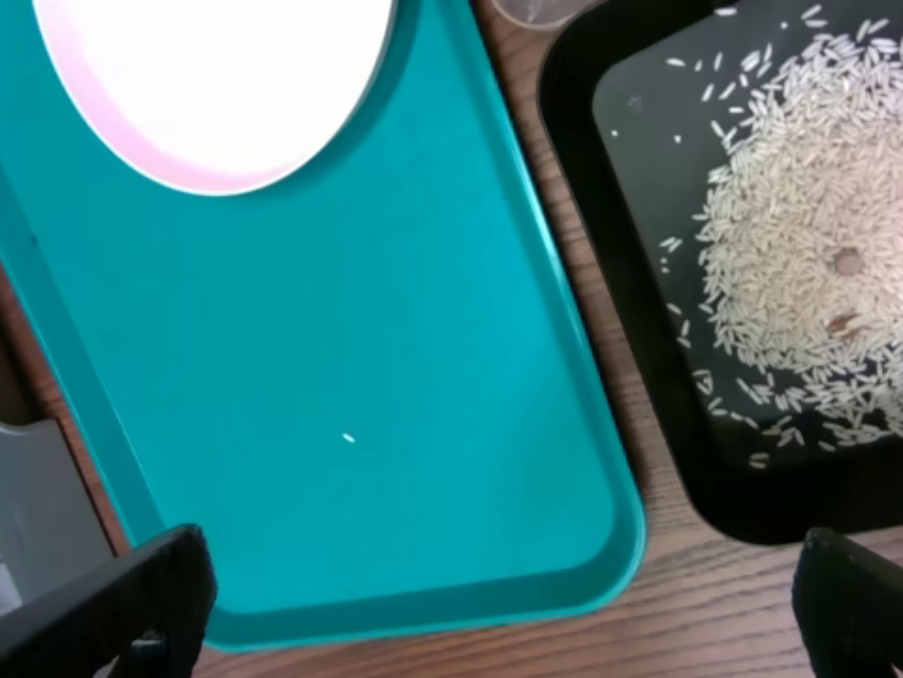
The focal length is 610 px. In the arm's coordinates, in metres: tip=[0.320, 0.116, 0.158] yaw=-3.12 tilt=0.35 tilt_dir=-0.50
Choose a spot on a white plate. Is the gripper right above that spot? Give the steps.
White plate: pixel (215, 85)
Where the gripper would land: (623, 334)
Offset right in the picture ≈ -0.190 m
Offset up in the picture ≈ 0.098 m
Picture right, in the arm's axes = (cos(yaw), sin(yaw)) = (cos(-3.12), sin(-3.12)) = (-1.000, -0.022)
Picture up, in the arm's axes = (-sin(yaw), cos(yaw)) = (0.022, -1.000)
Move = offset right * picture right + offset up * picture up = -0.190 * (-1.000, -0.022) + 0.098 * (0.022, -1.000) = (0.192, -0.094) m
Target = tip + move = (0.320, 0.116) + (0.192, -0.094) = (0.512, 0.022) m
Distance to move = sqrt(0.192^2 + (-0.094)^2) = 0.214 m
Lined up (within 0.02 m)? 0.214 >= 0.02, so no
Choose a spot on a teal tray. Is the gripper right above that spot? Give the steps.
Teal tray: pixel (294, 317)
Where the gripper would land: (623, 334)
Offset right in the picture ≈ -0.161 m
Offset up in the picture ≈ -0.009 m (as if seen from straight overhead; perspective puts the point's pixel above the landing spot)
Picture right, in the arm's axes = (cos(yaw), sin(yaw)) = (cos(-3.12), sin(-3.12)) = (-1.000, -0.022)
Picture up, in the arm's axes = (-sin(yaw), cos(yaw)) = (0.022, -1.000)
Move = offset right * picture right + offset up * picture up = -0.161 * (-1.000, -0.022) + (-0.009) * (0.022, -1.000) = (0.161, 0.013) m
Target = tip + move = (0.320, 0.116) + (0.161, 0.013) = (0.481, 0.129) m
Distance to move = sqrt(0.161^2 + 0.013^2) = 0.162 m
Lined up (within 0.02 m)? 0.162 >= 0.02, so no
